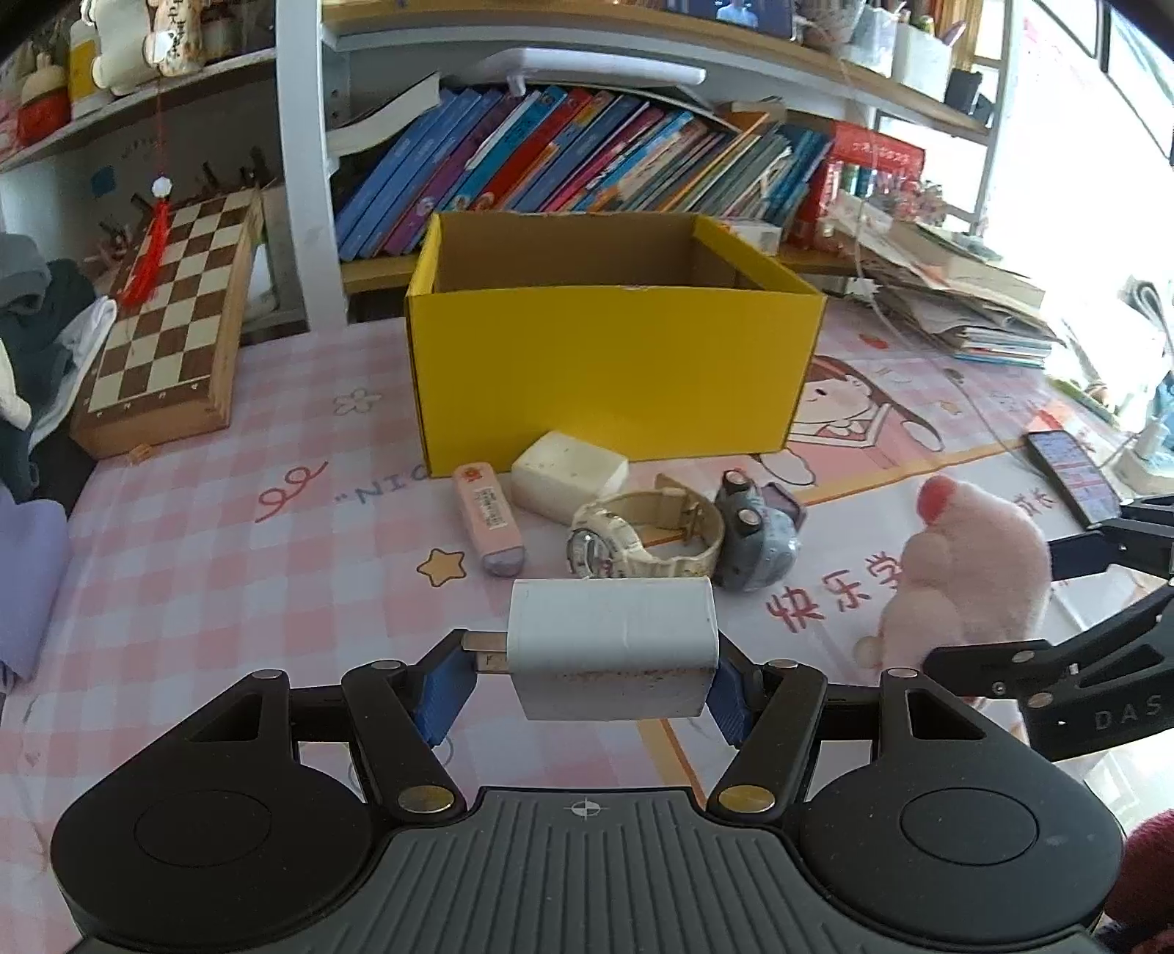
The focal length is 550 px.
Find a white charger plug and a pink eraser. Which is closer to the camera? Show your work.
White charger plug: pixel (613, 650), depth: about 11.6 cm
Pink eraser: pixel (486, 519), depth: about 27.5 cm
Compare the depths: 11.6 < 27.5
Closer to the camera: white charger plug
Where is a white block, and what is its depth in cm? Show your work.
Location: (568, 474)
Edge pixels: (516, 460), (610, 497)
Apparent span = sqrt((610 - 516)^2 + (497 - 460)^2) = 101 px
Actual span: about 5.4 cm
Depth = focal length * actual span / apparent span = 550 * 5.4 / 101 = 29.4 cm
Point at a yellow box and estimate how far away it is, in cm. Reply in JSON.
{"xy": [613, 374], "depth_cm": 29.6}
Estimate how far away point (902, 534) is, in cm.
30.9
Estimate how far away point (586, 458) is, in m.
0.297
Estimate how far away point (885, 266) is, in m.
0.520
